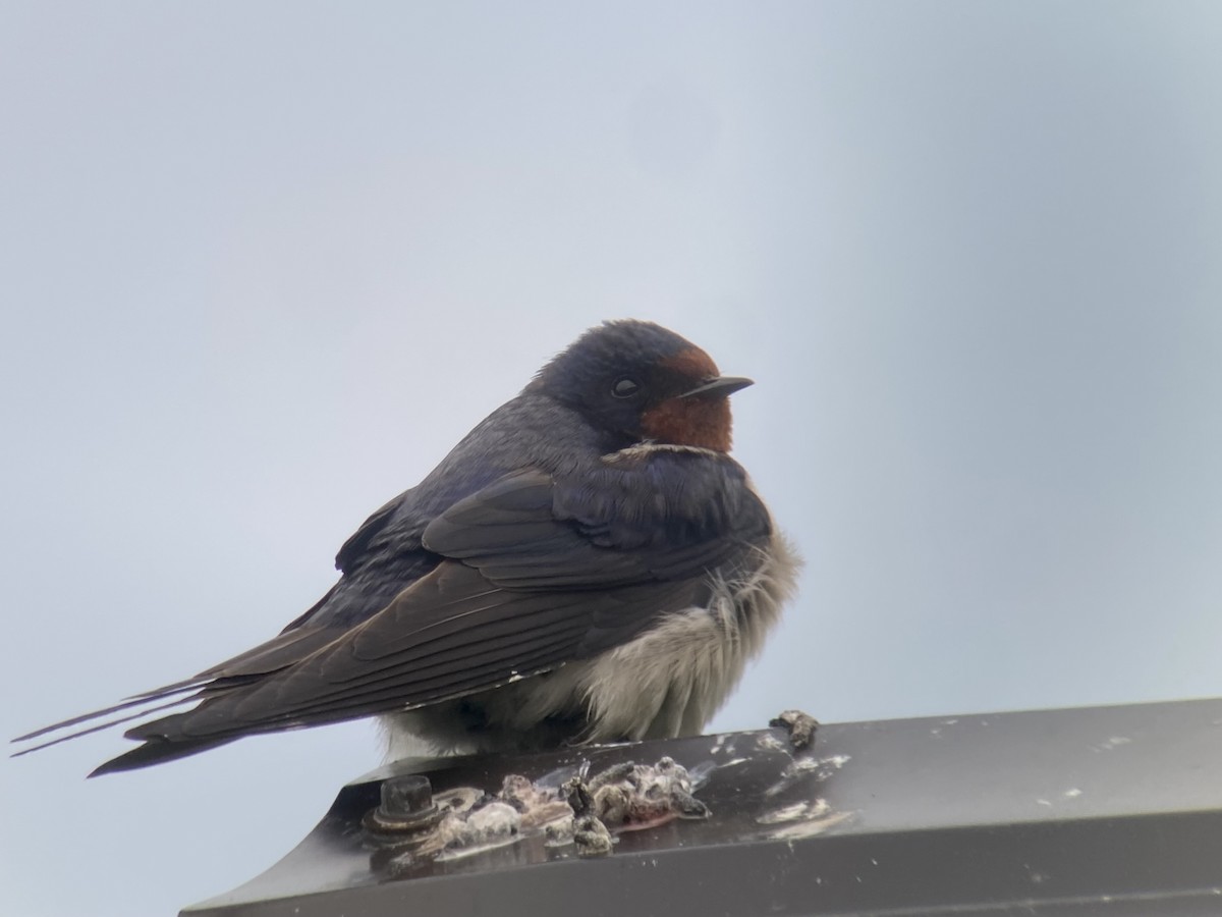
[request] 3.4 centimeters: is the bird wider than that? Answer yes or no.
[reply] yes
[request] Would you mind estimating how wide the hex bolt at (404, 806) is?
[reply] approximately 1.1 centimeters
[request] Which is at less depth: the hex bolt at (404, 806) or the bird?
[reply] the hex bolt
